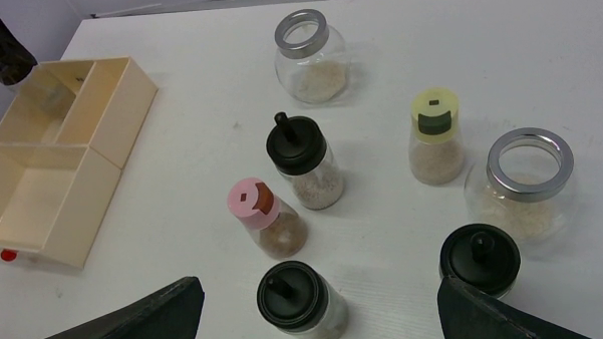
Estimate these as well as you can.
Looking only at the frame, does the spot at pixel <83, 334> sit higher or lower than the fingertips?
lower
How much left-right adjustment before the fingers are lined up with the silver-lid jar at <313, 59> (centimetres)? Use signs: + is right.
-0.8
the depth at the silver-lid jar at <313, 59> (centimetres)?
49.6
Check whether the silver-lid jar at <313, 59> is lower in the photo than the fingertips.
no
